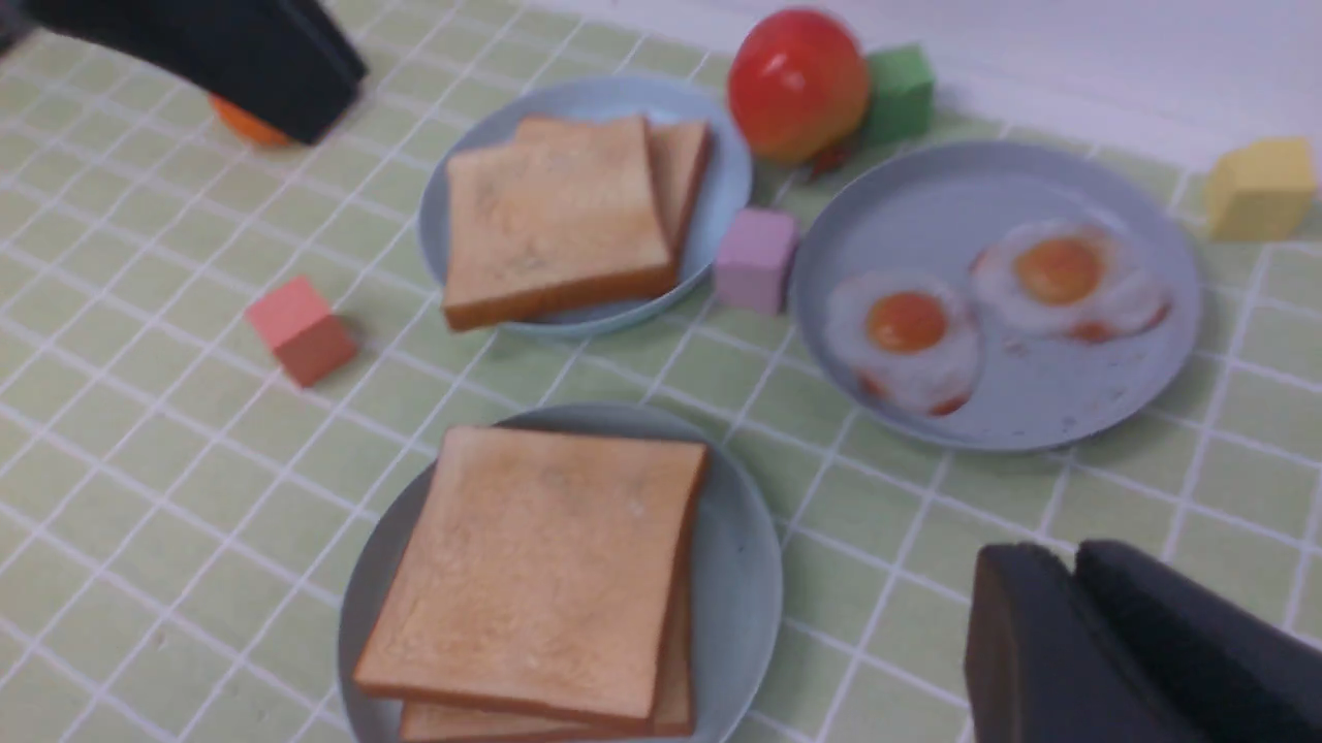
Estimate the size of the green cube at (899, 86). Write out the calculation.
Actual size ≈ 5.1 cm
Edge pixels: (895, 141), (902, 47)
Size in the image = √((902 − 895)² + (141 − 47)²) = 94 px
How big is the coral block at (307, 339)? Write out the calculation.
Actual size ≈ 5.0 cm
Edge pixels: (273, 291), (330, 371)
Size in the image = √((330 − 273)² + (371 − 291)²) = 98 px
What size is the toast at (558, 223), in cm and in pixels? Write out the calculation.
Actual size ≈ 11.0 cm
Edge pixels: (450, 246), (656, 204)
Size in the image = √((656 − 450)² + (246 − 204)²) = 210 px
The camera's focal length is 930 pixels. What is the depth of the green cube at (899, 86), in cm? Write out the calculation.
Depth = focal length × actual size / size in the image = 930 × 5.1 / 94 = 50.5 cm
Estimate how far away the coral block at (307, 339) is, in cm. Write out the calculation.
Depth = focal length × actual size / size in the image = 930 × 5.0 / 98 = 47.4 cm
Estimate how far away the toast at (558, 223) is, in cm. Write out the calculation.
Depth = focal length × actual size / size in the image = 930 × 11.0 / 210 = 48.7 cm
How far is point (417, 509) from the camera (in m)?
0.431
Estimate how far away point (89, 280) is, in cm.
56.4
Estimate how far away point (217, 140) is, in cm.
62.1
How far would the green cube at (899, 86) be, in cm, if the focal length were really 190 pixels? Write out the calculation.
Depth = focal length × actual size / size in the image = 190 × 5.1 / 94 = 10.3 cm
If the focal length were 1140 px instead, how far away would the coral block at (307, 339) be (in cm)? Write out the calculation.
Depth = focal length × actual size / size in the image = 1140 × 5.0 / 98 = 58.2 cm
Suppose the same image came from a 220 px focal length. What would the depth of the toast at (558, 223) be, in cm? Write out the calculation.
Depth = focal length × actual size / size in the image = 220 × 11.0 / 210 = 11.5 cm
